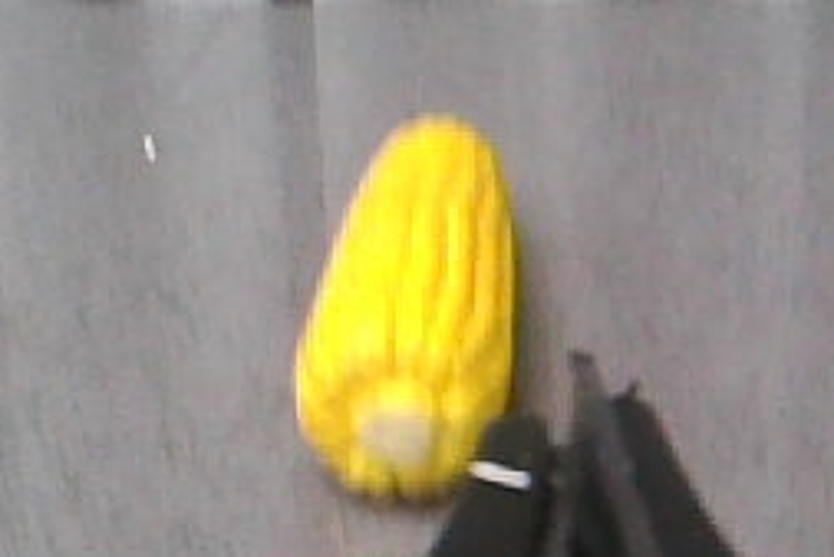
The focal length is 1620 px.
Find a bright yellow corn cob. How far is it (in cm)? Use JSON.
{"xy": [407, 344], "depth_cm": 37.4}
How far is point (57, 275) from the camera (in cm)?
50.6
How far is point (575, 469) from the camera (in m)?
0.102
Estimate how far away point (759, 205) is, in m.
0.554
